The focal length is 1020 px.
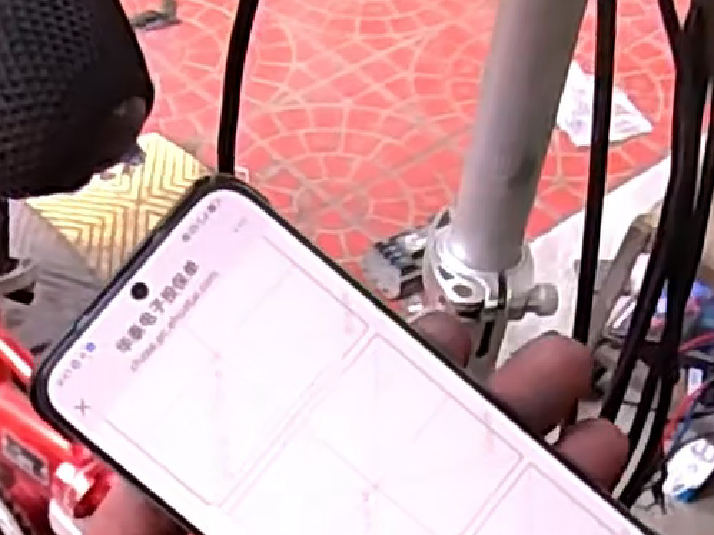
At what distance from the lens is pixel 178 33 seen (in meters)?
1.85

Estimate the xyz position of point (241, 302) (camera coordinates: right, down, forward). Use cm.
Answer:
(-2.9, 0.9, 25.1)

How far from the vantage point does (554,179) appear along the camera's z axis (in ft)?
5.44

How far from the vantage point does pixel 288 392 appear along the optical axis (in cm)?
24.9

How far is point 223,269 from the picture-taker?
0.25 m

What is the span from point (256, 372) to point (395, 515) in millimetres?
49

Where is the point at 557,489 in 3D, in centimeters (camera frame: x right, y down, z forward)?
(5.1, 5.6, 25.4)

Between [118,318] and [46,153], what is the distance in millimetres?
376

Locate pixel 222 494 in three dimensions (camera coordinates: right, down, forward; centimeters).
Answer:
(-3.3, 5.5, 24.0)

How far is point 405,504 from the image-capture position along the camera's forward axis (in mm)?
248

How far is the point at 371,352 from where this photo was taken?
0.25m

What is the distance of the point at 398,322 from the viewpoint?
10.14 inches

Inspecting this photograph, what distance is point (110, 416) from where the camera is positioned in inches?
9.49

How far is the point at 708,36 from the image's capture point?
262 mm

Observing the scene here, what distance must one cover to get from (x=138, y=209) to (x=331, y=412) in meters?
1.30
